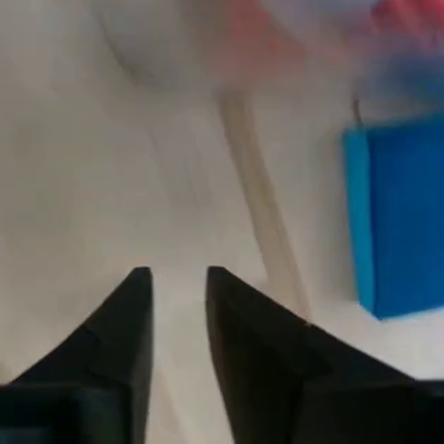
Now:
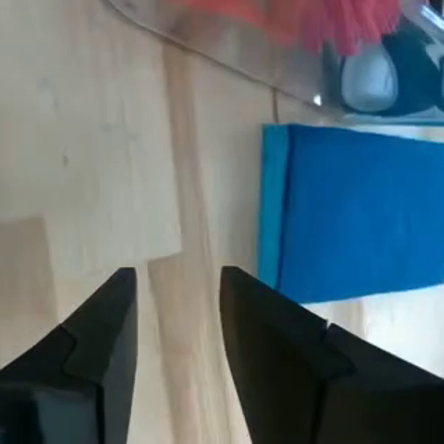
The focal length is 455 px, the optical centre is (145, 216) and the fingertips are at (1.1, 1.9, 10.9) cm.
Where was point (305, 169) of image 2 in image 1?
[390, 171]
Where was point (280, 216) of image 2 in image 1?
[370, 223]
